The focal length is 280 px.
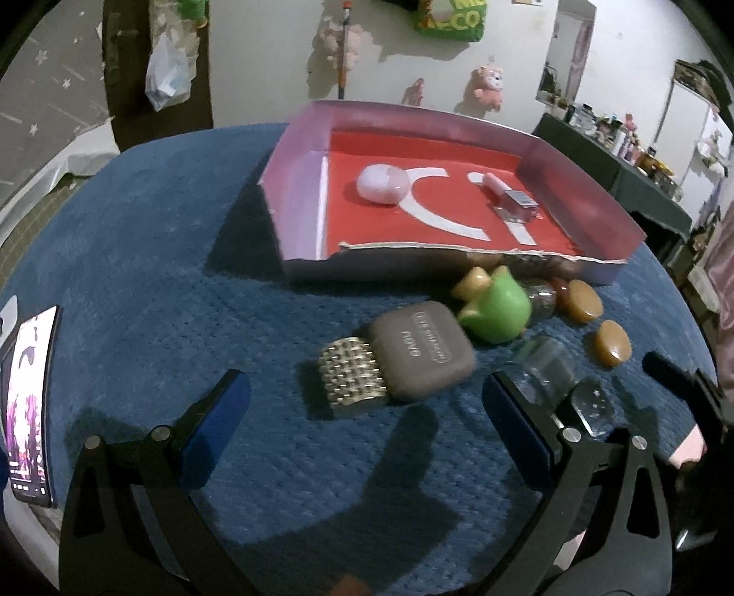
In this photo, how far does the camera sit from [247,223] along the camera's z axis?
20.9 cm

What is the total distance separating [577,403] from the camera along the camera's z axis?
0.114m

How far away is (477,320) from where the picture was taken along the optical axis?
0.147 metres

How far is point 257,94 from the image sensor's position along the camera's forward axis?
3.626 ft

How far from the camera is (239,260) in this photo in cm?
18.1

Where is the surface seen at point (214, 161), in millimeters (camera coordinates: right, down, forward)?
(-184, -163, 288)

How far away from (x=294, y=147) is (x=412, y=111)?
0.539ft

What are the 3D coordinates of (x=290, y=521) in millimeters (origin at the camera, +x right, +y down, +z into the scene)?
(-31, 97, 88)

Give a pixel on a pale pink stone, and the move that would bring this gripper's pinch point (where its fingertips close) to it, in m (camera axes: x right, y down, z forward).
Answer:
(382, 182), offset (0.016, -0.128, 0.096)

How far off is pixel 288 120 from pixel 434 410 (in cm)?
153.0

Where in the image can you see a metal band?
[351,376]

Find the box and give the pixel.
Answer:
[303,192]

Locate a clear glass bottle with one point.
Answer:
(548, 374)

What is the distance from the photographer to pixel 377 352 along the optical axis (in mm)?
133

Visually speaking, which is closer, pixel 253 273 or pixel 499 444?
pixel 499 444

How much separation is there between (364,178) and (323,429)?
19.9 cm

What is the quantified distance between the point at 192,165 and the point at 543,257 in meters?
0.379

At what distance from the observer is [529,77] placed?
1.011 m

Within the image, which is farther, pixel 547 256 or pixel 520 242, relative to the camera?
pixel 520 242

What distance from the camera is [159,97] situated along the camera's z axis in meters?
0.576

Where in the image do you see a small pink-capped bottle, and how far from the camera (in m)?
(513,198), 0.247 m

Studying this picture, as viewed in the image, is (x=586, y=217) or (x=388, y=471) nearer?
(x=388, y=471)

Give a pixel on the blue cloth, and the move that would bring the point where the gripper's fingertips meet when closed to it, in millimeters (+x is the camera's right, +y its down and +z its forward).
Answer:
(161, 256), offset (-156, -63, 47)
